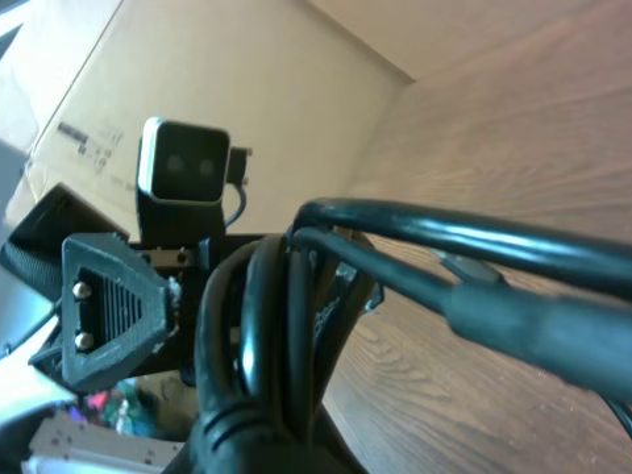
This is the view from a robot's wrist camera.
Input: Distance from camera: which is greater, the spot at 512,216 or the spot at 150,73?
Output: The spot at 150,73 sits farther back.
Input: Which has the lower depth value, the spot at 37,178 or the spot at 357,127?
Output: The spot at 37,178 is in front.
Input: Say how far the spot at 512,216 is from the spot at 620,212. Measure in m.
Output: Best guess: 0.126 metres.
Input: I'm trying to figure out how much farther back the spot at 620,212 is than the spot at 153,248. Any idea in m?
Output: About 0.186 metres further away.
Input: Please tell me the depth of the spot at 295,61 as seen from the camera. Measure in m.
Output: It's roughly 1.026 metres from the lens.
Input: If you stretched a string from the spot at 37,178 straight to the spot at 153,248, how long would it be in m?
Output: Just about 0.856 metres.
Input: Could you tell me how far apart the spot at 150,73 and the spot at 357,127 really are in m?
Output: Just about 0.510 metres.
